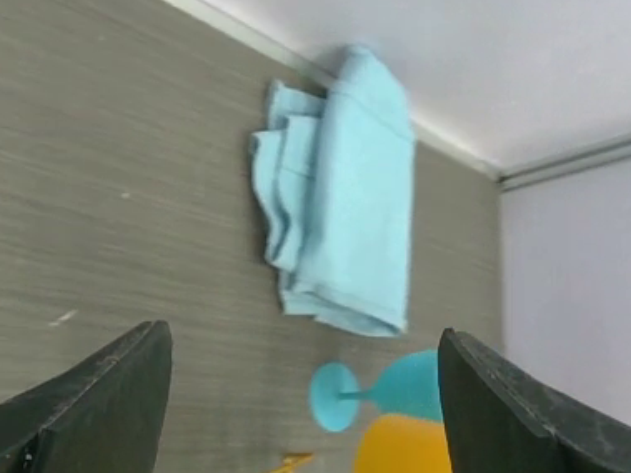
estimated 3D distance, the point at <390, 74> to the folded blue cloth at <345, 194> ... 17.2 cm.
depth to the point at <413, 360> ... 61.5 cm.
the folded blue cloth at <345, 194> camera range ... 70.3 cm.
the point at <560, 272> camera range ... 100.4 cm.
